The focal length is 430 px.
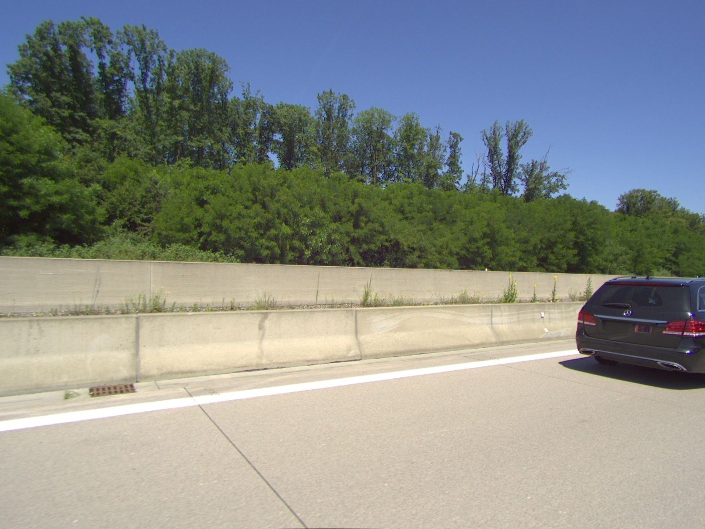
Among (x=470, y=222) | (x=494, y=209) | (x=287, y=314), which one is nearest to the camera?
(x=287, y=314)

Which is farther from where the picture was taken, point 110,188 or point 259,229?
point 110,188

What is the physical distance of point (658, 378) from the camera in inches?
209

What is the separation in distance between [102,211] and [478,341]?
114 ft

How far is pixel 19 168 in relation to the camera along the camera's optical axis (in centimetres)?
2496

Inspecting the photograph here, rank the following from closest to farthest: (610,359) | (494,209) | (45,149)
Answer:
(610,359) → (45,149) → (494,209)

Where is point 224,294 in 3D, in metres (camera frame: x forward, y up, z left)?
(8.56, -0.58, 2.57)

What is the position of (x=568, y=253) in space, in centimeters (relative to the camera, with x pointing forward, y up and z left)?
(5145, 117, -2487)

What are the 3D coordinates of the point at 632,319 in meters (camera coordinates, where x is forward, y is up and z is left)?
(4.85, -0.57, -3.03)

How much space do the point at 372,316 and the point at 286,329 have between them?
66.1 inches

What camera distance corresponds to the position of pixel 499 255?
143 feet

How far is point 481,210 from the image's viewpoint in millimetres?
44016

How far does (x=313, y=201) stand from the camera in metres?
34.4

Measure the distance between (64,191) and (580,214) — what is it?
50.4 metres

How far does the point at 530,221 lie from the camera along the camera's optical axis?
46.7m

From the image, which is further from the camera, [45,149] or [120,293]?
[45,149]

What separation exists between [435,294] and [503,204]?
3628 cm

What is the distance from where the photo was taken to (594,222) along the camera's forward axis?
166ft

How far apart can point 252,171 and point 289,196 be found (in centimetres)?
434

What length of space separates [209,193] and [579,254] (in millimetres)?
42987

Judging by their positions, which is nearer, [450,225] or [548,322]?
[548,322]

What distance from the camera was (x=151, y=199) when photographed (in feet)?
114

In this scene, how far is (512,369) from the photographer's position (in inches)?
265
